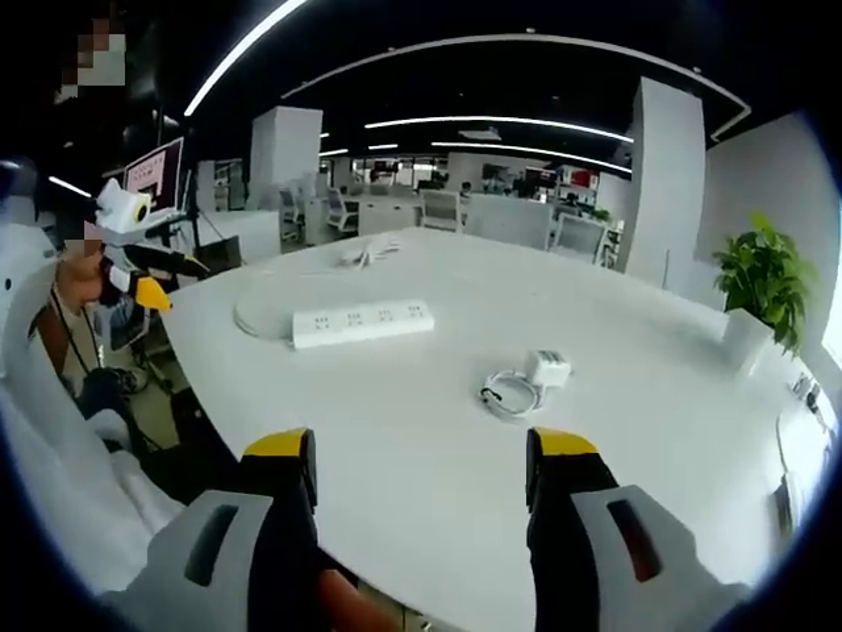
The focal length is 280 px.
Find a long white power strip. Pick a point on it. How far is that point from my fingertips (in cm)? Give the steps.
Where the fingertips would meet: pixel (444, 428), depth ≈ 12.8 cm
Long white power strip: pixel (370, 321), depth ≈ 37.8 cm
Ahead = object depth - fingertip depth = 37.8 - 12.8 = 25.0 cm
Right of the fingertips ≈ -8.1 cm
Down from the fingertips ≈ -4.6 cm
Total distance = √(ahead² + right² + down²) = √(25.0² + (-8.1)² + (-4.6)²) = 26.7 cm
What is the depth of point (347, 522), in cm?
15.4
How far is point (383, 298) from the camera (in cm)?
51.5
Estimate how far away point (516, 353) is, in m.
0.369
